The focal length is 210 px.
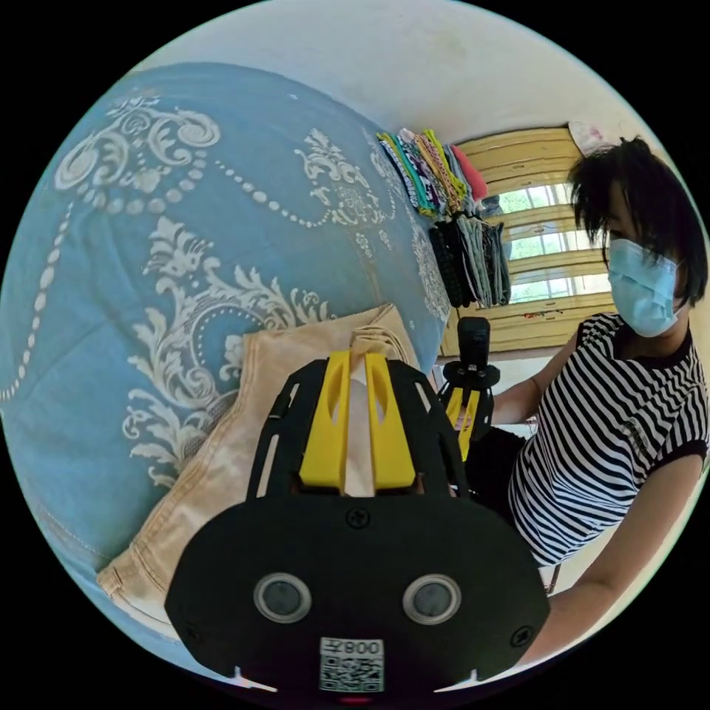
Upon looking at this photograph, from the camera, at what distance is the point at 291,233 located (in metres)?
0.253

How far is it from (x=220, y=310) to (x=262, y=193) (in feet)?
0.608

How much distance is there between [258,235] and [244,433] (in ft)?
0.753

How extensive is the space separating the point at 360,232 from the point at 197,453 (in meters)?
0.458

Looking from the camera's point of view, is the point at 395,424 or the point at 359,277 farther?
the point at 359,277

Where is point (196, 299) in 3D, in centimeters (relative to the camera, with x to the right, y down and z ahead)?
(-15.9, -5.9, 15.8)

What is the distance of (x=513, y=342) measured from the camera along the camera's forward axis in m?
2.040

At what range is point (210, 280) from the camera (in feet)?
0.555

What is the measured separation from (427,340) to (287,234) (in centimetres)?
50.4

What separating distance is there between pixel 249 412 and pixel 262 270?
0.162 m

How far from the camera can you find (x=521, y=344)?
6.583 feet

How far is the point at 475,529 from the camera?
4.1 cm

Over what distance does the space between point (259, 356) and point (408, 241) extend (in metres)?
0.625

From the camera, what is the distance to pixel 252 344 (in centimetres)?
19.6

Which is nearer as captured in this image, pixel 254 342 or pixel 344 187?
pixel 254 342

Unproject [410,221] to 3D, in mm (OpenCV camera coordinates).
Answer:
(187, -520, 662)

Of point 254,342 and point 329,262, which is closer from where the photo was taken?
point 254,342

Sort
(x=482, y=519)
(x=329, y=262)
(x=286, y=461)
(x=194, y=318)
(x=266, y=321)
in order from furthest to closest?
(x=329, y=262)
(x=266, y=321)
(x=194, y=318)
(x=286, y=461)
(x=482, y=519)

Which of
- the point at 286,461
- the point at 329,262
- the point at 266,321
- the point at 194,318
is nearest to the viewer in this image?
the point at 286,461

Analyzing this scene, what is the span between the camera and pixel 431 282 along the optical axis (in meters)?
0.749

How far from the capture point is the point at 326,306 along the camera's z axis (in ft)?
0.982

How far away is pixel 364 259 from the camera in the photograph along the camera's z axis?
39.3cm

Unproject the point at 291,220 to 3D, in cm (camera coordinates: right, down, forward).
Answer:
(-10.0, -20.4, 25.3)
